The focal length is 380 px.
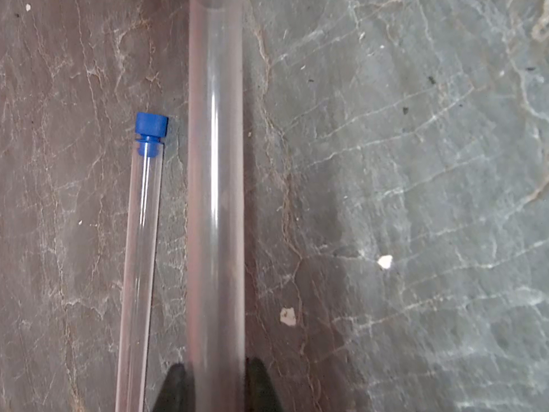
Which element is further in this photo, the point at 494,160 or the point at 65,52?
the point at 65,52

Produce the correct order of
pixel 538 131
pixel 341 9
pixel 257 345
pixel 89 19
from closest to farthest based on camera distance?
pixel 538 131
pixel 341 9
pixel 257 345
pixel 89 19

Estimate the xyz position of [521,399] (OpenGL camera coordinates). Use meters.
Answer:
(0.067, -0.049, -0.122)

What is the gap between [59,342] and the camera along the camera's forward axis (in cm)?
23.9

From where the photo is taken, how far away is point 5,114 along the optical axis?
27.7 cm

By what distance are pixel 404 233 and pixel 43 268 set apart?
236 mm

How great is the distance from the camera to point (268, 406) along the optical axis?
0.270ft

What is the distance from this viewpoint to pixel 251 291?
165 millimetres

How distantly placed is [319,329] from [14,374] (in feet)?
0.834

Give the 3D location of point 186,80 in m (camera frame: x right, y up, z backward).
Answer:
(-0.044, 0.059, -0.179)

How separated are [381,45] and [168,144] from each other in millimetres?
107

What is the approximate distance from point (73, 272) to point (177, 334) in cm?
9.4

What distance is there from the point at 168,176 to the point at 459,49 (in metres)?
0.132

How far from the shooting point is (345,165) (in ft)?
0.469

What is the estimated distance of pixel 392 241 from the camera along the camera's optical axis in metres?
0.137

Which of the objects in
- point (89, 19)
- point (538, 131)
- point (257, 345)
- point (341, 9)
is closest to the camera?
point (538, 131)

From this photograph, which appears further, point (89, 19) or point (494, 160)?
point (89, 19)

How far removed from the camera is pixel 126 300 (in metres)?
0.204

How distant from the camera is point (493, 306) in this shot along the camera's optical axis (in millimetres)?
124

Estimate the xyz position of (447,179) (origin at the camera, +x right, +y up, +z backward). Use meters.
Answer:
(0.053, 0.009, -0.128)

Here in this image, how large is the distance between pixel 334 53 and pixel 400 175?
0.049 metres

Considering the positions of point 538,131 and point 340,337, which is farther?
point 340,337

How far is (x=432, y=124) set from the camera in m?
0.129
